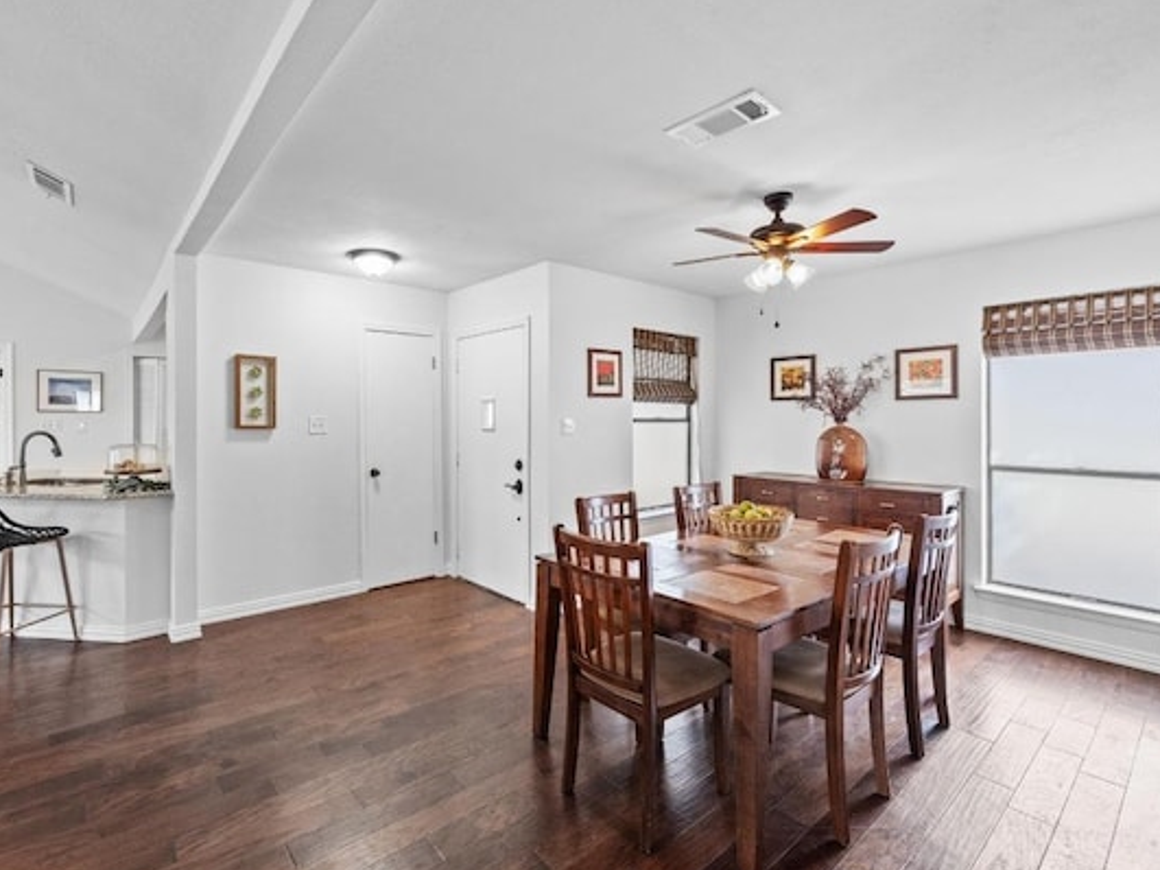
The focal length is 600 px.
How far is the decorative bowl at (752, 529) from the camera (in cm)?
255.5
